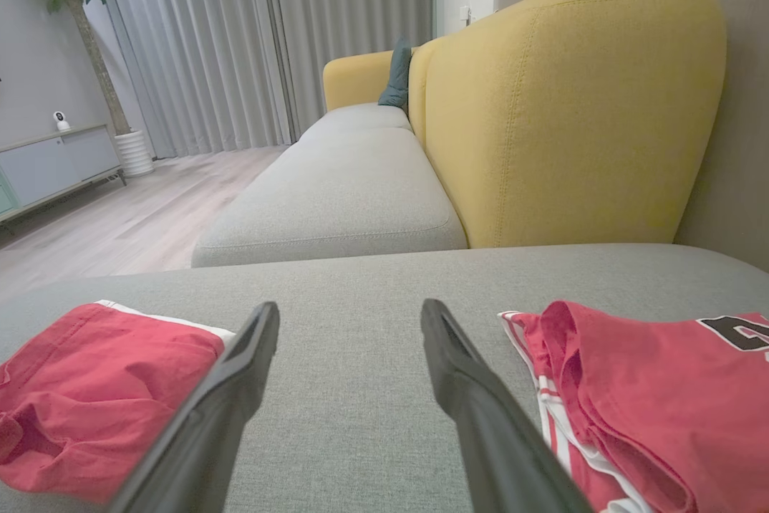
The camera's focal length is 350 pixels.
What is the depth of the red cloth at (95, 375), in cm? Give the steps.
Actual size ≈ 15.1 cm
Opposite edges: (11, 486), (141, 316)
Size in pixels = sqrt((141 - 11)^2 + (486 - 316)^2) = 214 px
Depth = focal length * actual size / size in pixels = 350 * 15.1 / 214 = 24.7 cm
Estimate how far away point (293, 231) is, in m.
0.69
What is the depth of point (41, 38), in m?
2.56
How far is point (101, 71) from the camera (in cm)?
286.8
